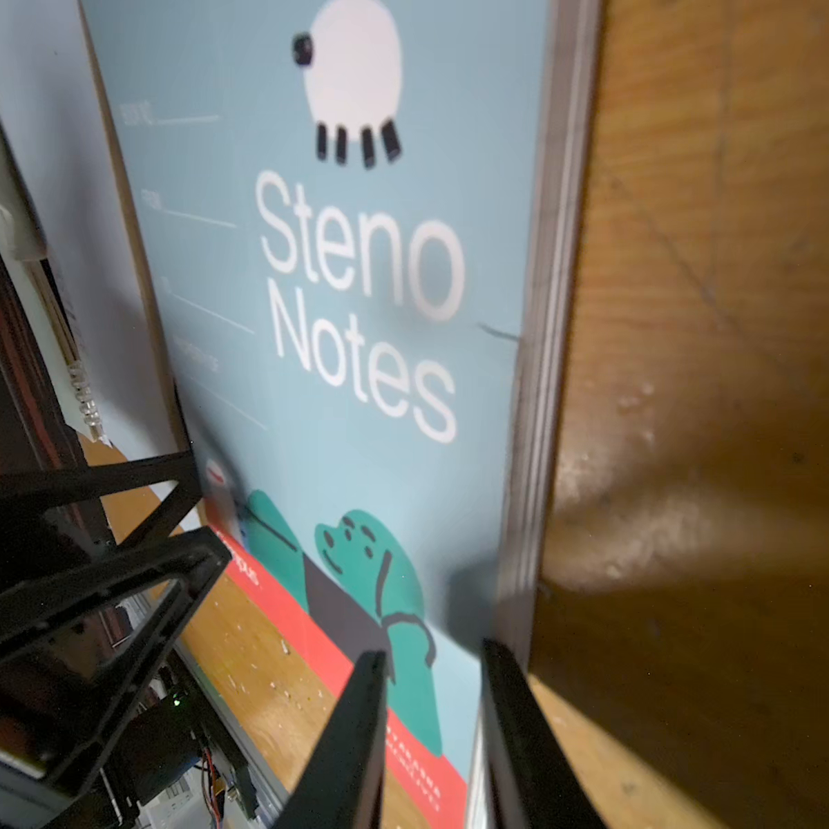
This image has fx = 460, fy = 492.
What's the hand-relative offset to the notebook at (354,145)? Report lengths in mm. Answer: 11 left, then 90 up, then 25 forward
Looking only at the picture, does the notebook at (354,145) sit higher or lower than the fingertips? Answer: higher
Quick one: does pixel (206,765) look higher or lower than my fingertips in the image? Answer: lower
